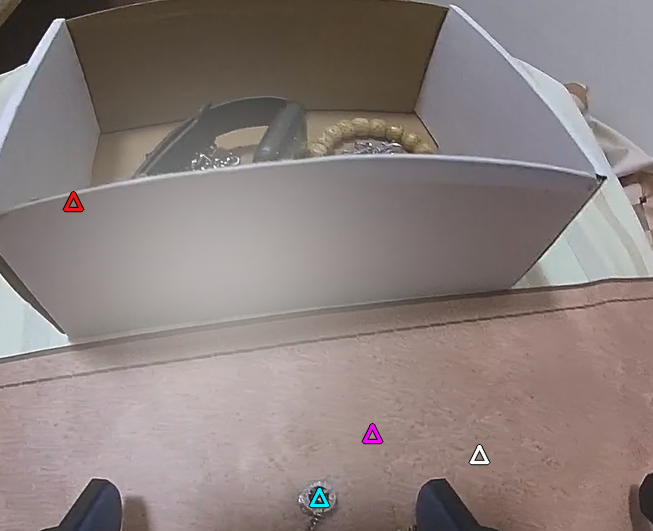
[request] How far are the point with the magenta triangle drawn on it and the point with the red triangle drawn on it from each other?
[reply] 109mm.
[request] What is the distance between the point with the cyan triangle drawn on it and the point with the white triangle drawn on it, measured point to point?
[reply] 58mm.
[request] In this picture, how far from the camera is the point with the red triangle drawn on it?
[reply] 84mm.
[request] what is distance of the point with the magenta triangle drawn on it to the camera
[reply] 132mm.
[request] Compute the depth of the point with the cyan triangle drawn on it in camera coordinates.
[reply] 117mm.
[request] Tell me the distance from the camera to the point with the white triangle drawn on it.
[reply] 132mm.
